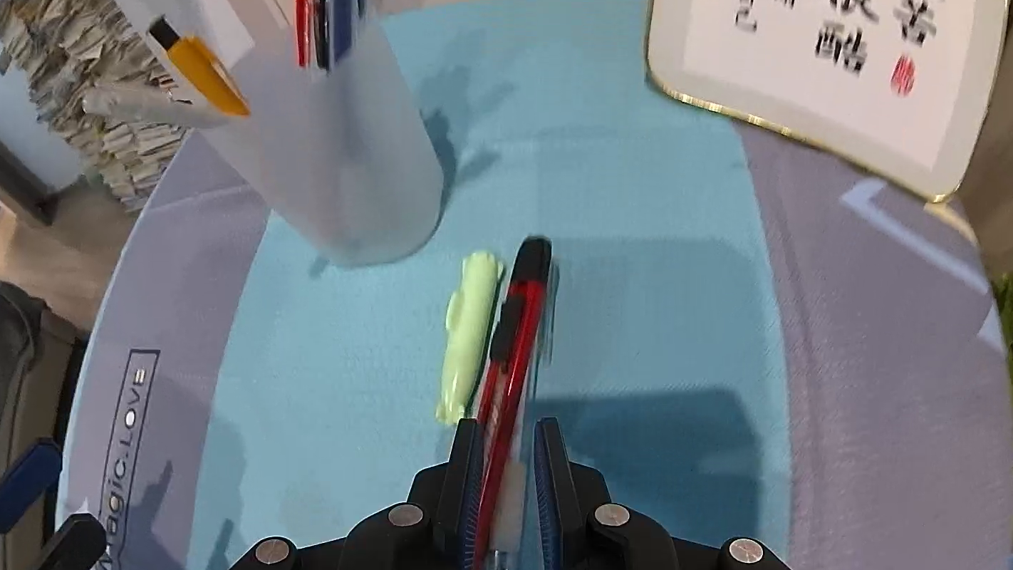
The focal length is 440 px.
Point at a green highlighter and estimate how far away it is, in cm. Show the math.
Pixel: (469, 330)
Opposite edges: (447, 424), (483, 250)
Apparent span = sqrt((483 - 447)**2 + (424 - 250)**2) = 178 px
True span ~ 6.8 cm
Distance = focal length * true span / apparent span = 440 * 6.8 / 178 = 16.8 cm
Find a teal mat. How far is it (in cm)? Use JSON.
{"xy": [344, 373], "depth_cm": 17.3}
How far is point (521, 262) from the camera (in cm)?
15.7
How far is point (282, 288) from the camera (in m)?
0.20
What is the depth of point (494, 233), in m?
0.19
